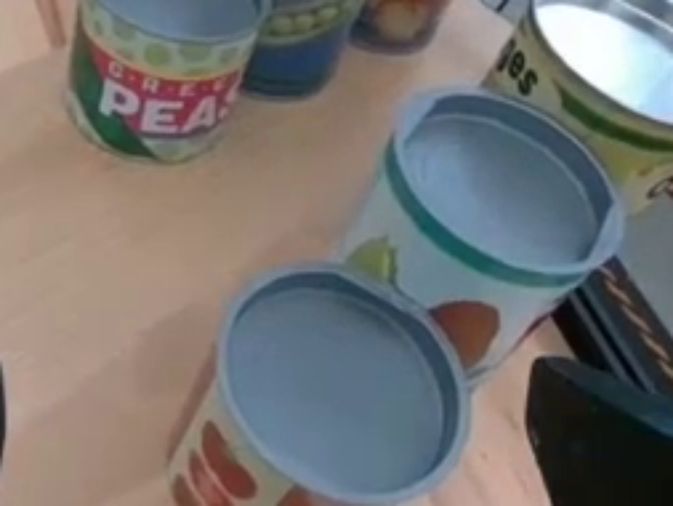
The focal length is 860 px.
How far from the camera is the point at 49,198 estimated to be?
0.286 metres

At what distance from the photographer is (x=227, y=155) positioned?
0.327m

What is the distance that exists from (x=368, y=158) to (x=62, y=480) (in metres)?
0.182

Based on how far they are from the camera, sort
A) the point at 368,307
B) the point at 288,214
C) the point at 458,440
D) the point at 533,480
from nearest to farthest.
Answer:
1. the point at 458,440
2. the point at 368,307
3. the point at 288,214
4. the point at 533,480

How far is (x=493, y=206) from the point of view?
237 millimetres

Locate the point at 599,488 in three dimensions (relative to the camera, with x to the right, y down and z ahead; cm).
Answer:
(2.8, 2.5, 9.8)

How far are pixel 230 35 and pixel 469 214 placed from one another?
101 mm

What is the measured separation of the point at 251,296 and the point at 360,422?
0.132ft

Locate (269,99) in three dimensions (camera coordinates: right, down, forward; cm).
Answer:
(-2.8, -6.2, 35.1)

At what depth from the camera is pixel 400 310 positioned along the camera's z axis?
23.0 cm

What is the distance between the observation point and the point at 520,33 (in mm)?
263

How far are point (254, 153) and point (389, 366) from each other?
0.136 meters

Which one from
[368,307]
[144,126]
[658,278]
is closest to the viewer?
[368,307]

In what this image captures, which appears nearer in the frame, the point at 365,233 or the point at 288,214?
the point at 365,233

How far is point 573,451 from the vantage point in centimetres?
10.4

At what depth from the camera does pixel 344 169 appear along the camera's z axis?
1.133ft

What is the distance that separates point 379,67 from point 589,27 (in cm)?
12.9

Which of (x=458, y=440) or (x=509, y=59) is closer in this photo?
(x=458, y=440)

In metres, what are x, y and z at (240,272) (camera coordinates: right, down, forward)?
(-0.034, 0.007, 0.296)

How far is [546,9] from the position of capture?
27.2 centimetres

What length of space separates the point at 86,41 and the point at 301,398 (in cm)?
14.7

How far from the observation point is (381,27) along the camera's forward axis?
37.9 centimetres

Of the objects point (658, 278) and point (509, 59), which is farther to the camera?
point (658, 278)
